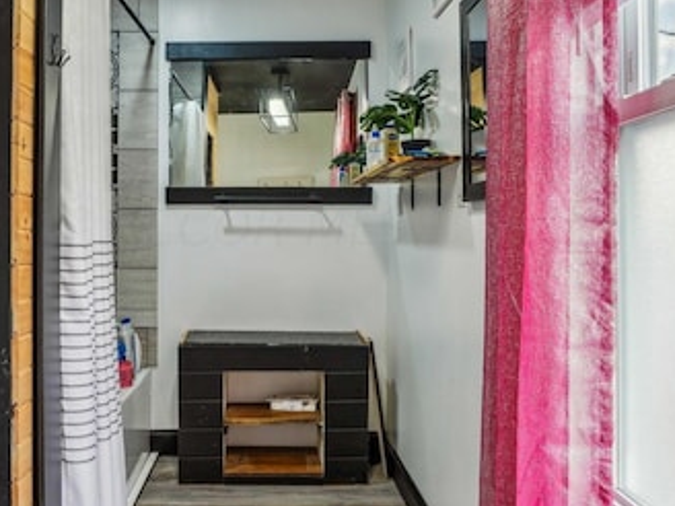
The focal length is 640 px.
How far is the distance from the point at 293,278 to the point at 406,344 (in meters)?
0.74

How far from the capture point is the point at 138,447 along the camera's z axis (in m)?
3.00

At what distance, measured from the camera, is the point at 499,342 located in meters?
1.21

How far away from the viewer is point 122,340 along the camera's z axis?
2895 mm

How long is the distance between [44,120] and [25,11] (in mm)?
273

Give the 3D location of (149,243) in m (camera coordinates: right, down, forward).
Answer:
(-0.98, -0.05, 3.20)

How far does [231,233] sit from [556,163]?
7.87 feet

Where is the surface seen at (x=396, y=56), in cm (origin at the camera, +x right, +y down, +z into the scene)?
(27, -93, 302)

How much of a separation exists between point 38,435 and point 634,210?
1.47 metres

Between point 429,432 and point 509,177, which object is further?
point 429,432

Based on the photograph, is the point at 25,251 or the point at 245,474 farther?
the point at 245,474

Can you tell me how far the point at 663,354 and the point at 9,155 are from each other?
144 cm

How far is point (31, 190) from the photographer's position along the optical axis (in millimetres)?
1564

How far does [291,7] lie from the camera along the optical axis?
3.25 meters

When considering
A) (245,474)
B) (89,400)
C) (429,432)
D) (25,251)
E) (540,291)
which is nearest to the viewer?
(540,291)

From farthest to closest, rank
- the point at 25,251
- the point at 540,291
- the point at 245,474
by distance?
the point at 245,474 → the point at 25,251 → the point at 540,291

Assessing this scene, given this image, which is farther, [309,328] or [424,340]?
[309,328]

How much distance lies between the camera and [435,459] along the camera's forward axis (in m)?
2.35

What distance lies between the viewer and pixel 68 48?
177cm

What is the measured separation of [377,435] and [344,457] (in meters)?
0.35

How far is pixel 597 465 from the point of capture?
1.06 m

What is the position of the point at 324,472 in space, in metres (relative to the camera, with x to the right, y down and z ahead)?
(-0.07, 0.99, 2.95)

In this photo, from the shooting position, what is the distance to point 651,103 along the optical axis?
115 centimetres
